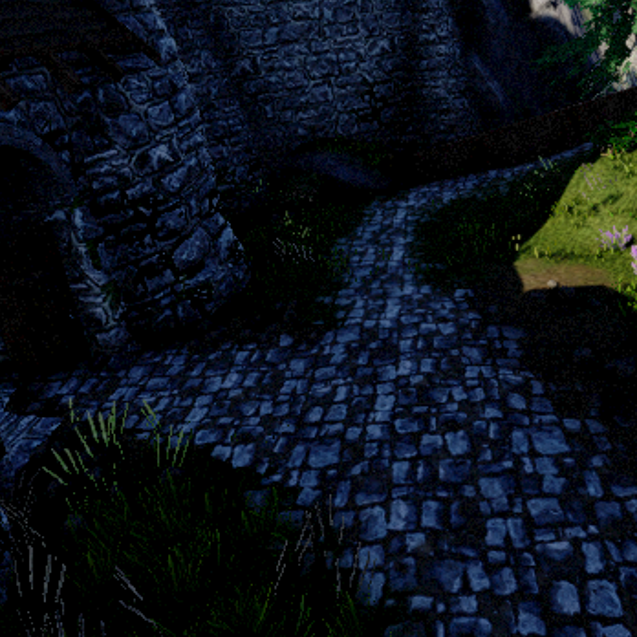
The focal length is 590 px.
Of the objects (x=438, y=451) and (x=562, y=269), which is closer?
(x=438, y=451)

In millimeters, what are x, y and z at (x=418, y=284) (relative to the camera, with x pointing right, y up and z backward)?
(2016, 732, -11643)

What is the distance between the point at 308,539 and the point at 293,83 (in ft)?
51.0

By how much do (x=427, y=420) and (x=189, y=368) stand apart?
4247 mm

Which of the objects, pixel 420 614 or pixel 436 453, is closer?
pixel 420 614

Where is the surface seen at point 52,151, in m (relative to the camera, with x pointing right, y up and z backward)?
(-4.03, 2.59, -8.89)

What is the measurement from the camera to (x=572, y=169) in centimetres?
1382

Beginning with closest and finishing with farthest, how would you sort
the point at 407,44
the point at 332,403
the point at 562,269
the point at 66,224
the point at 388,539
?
the point at 388,539 < the point at 332,403 < the point at 66,224 < the point at 562,269 < the point at 407,44

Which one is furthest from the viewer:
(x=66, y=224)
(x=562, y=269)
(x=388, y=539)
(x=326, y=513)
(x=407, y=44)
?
(x=407, y=44)

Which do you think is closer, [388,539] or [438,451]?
[388,539]

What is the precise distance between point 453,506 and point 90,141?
797 centimetres

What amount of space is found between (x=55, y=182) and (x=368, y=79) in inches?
514

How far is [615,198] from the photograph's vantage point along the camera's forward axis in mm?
12049

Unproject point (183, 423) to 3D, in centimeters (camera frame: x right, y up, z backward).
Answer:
(-189, -142, -893)

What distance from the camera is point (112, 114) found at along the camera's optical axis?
9.96 metres

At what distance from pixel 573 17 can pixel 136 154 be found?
18074 millimetres

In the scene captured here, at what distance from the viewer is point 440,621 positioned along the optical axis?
5657mm

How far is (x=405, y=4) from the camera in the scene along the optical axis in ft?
60.6

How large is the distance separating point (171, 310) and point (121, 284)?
1037 millimetres

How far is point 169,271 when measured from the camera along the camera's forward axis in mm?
11303

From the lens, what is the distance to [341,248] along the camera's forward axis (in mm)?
14031

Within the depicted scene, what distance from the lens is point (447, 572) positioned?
6.03 metres

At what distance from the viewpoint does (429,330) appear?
32.4 feet
